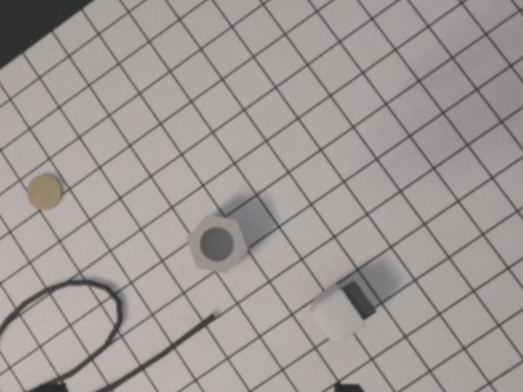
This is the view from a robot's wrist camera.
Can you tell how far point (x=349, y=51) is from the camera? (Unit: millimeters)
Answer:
236 millimeters
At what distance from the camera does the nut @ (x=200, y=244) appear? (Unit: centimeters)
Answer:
21.7 centimeters
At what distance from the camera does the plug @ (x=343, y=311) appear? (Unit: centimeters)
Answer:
20.8 centimeters
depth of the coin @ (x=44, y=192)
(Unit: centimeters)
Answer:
23.2 centimeters
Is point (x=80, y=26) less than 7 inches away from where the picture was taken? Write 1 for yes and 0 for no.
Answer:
0
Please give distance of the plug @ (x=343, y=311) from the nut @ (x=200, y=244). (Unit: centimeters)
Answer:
9.1 centimeters
